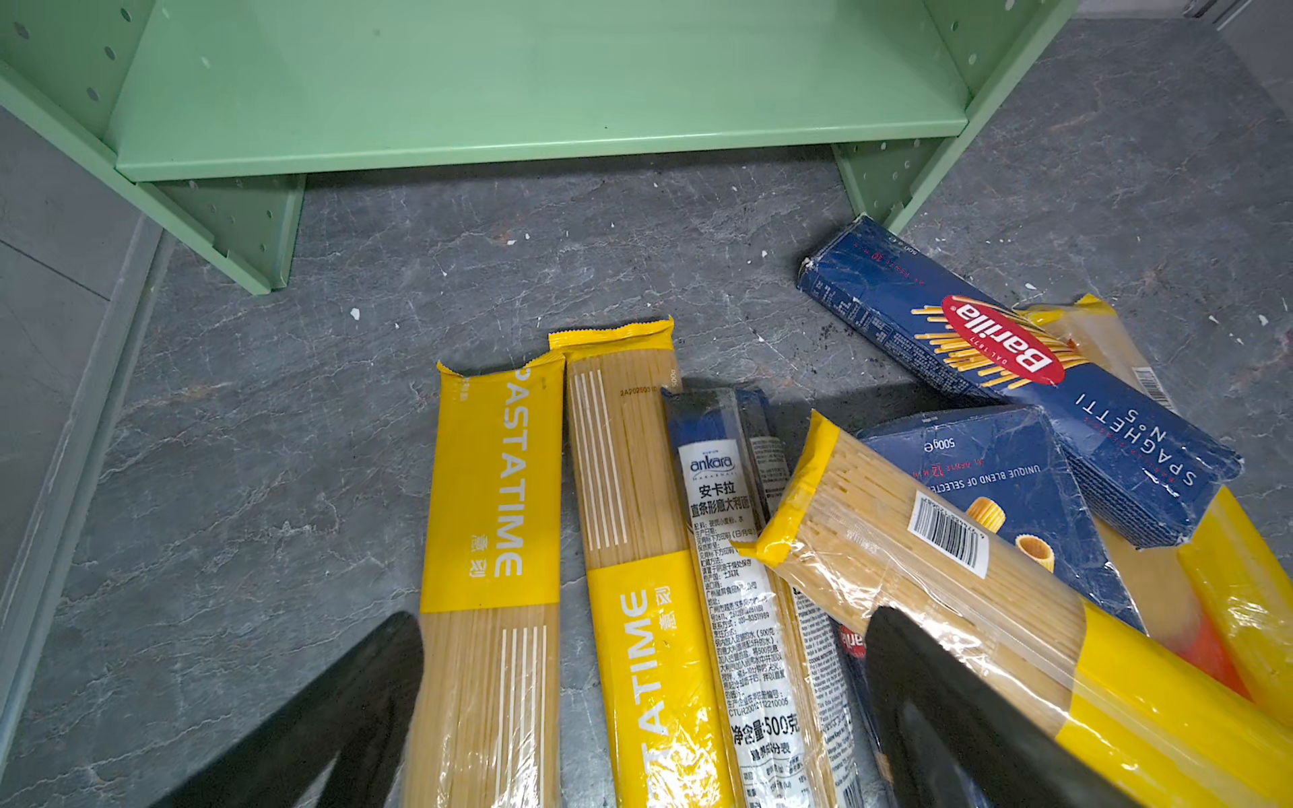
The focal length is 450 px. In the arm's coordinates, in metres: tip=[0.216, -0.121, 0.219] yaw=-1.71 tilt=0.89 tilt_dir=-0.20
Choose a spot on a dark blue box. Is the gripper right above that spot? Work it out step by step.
Dark blue box: at (1008, 476)
Spot straight below the gripper: (623, 617)
Error right in the image ≈ 0.223 m
Error up in the image ≈ 0.069 m
Image right, in the arm's axes = (cos(yaw), sin(yaw)) = (cos(-1.71), sin(-1.71)) = (-0.139, -0.990)
Image up, in the arm's axes = (-sin(yaw), cos(yaw)) = (0.990, -0.139)
Move = error right × image right + error up × image up = 0.223 × (-0.139, -0.990) + 0.069 × (0.990, -0.139) = (0.037, -0.230) m
Target = tip + move = (0.216, -0.121) + (0.037, -0.230) = (0.253, -0.351) m
Distance to move = √(0.037² + (-0.230)²) = 0.233 m
Lined up (within 0.02 m)? 0.233 ≥ 0.02, so no
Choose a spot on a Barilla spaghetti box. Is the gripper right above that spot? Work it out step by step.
Barilla spaghetti box: at (1015, 363)
Spot straight below the gripper: (623, 617)
Error right in the image ≈ 0.255 m
Error up in the image ≈ 0.141 m
Image right, in the arm's axes = (cos(yaw), sin(yaw)) = (cos(-1.71), sin(-1.71)) = (-0.139, -0.990)
Image up, in the arm's axes = (-sin(yaw), cos(yaw)) = (0.990, -0.139)
Move = error right × image right + error up × image up = 0.255 × (-0.139, -0.990) + 0.141 × (0.990, -0.139) = (0.104, -0.272) m
Target = tip + move = (0.216, -0.121) + (0.104, -0.272) = (0.320, -0.393) m
Distance to move = √(0.104² + (-0.272)²) = 0.291 m
Lined up (within 0.02 m)? 0.291 ≥ 0.02, so no
